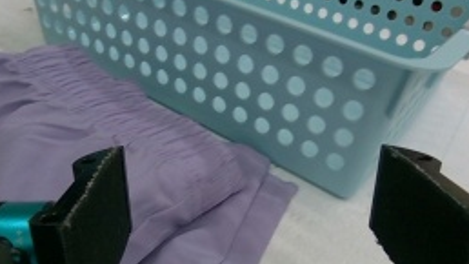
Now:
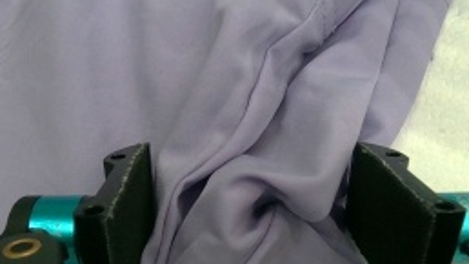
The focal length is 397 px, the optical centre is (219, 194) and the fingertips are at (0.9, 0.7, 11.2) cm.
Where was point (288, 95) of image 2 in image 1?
[157, 253]
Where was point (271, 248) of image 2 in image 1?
out of view
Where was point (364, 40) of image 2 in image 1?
[218, 231]
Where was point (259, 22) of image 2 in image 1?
[144, 198]
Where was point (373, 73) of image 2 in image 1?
[220, 254]
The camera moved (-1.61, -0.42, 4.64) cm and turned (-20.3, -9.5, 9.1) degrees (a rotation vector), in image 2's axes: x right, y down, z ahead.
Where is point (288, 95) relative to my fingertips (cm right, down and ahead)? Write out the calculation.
In image 1: (157, 253)
Lens distortion: small
Corrected for the turn = (157, 253) rotated by (20.3, 9.5, -9.1) degrees = (222, 115)
Parallax in x = 222 - 288 = -66 px
Pixels from centre = 222 - 219 = 3 px
Depth = (focal length × move right - pixels from centre × move ahead) / parallax = (397 × (-1.61) - 3 × 4.64) / (-66) = (-639.17 - 13.92) / (-66) = -653.09 / (-66) = 9.9 cm
Right of the camera = (x - centre x) × depth / focal length = (288 - 219) × 9.9 / 397 = 1.7 cm
Down from the camera = (y - centre y) × depth / focal length = (95 - 194) × 9.9 / 397 = -2.5 cm
Offset = (right, down, depth) - fingertips = (1.7, -2.5, 9.9) - (0.9, 0.7, 11.2) = (0.8, -3.2, -1.3) cm
Would closing now pinch that exact spot? no
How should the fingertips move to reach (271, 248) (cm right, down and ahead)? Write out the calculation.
In image 1: out of view, so can't triangulate
Depth by eye ≈ 9.0 cm
Right of the camera = (x - centre x) × depth / focal length = (271 - 219) × 9.0 / 397 = 1.2 cm
Down from the camera = (y - centre y) × depth / focal length = (248 - 194) × 9.0 / 397 = 1.2 cm
Offset = (right, down, depth) - fingertips = (1.2, 1.2, 9.0) - (0.9, 0.7, 11.2) = (0.3, 0.5, -2.2) cm
Would closing now pinch that exact spot? yes
